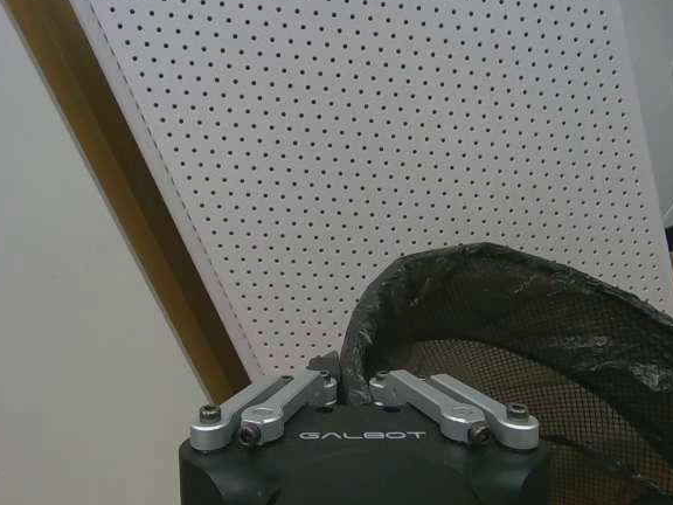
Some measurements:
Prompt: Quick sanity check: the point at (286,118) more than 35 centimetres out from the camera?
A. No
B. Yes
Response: B

